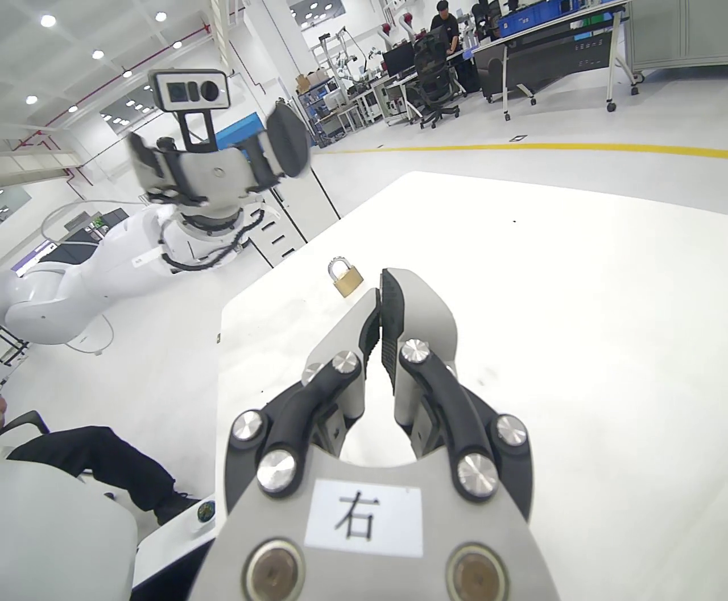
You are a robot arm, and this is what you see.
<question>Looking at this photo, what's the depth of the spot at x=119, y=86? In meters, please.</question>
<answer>4.4</answer>
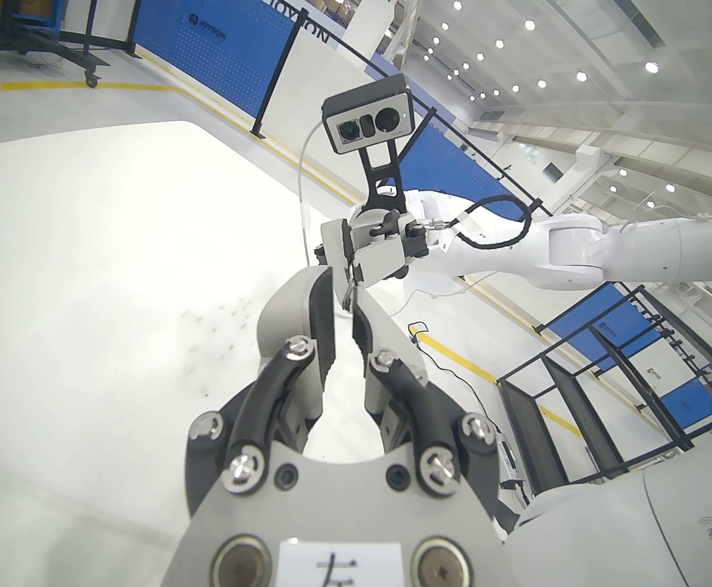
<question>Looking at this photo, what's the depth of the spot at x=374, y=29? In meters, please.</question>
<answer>4.1</answer>
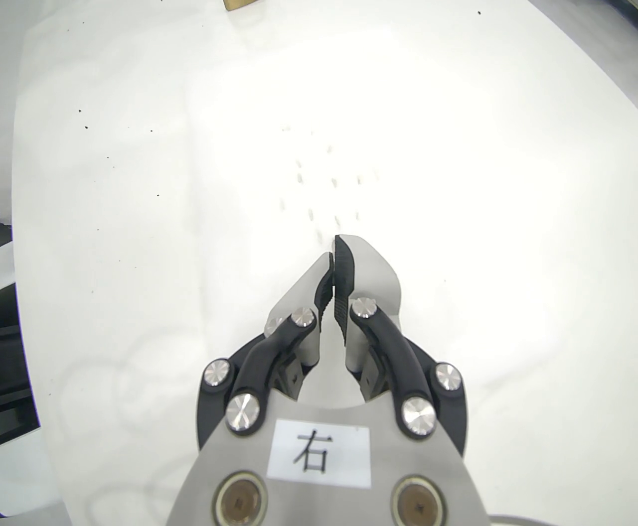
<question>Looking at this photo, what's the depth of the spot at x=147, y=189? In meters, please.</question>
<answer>0.2</answer>
